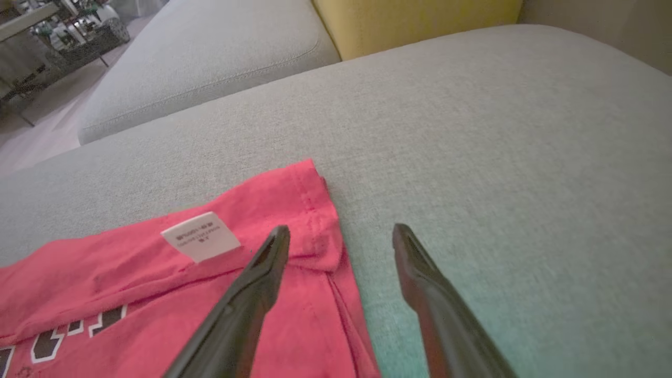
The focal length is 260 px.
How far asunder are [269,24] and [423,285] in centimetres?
62.2

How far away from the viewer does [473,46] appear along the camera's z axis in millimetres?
277

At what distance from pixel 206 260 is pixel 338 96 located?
0.640 ft

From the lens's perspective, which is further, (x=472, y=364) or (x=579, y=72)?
(x=579, y=72)

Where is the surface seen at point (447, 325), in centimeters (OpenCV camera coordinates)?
(2.8, 2.9, 6.4)

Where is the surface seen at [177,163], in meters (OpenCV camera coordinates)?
(-0.153, -0.046, 0.248)

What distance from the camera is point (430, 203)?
16.7 centimetres

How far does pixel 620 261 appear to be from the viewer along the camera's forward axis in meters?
0.129

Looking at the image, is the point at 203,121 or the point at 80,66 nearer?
the point at 203,121

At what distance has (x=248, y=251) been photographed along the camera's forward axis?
0.151 m

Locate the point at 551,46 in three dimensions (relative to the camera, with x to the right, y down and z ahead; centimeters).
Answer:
(22.1, -16.9, 25.6)

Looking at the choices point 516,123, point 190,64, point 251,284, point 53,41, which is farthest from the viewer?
point 53,41

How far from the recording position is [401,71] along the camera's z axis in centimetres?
26.8

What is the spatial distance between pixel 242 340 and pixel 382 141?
0.179m

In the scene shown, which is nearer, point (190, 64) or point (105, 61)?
point (190, 64)

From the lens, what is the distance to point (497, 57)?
0.255 metres

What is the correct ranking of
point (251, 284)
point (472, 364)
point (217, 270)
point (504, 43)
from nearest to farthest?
point (472, 364)
point (251, 284)
point (217, 270)
point (504, 43)

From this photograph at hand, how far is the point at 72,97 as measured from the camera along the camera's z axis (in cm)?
168.0

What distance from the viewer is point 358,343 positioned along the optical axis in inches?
4.90

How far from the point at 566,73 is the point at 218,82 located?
1.618 ft

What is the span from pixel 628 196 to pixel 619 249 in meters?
0.039

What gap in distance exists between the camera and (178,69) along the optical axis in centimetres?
48.5

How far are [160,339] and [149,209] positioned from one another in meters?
0.120
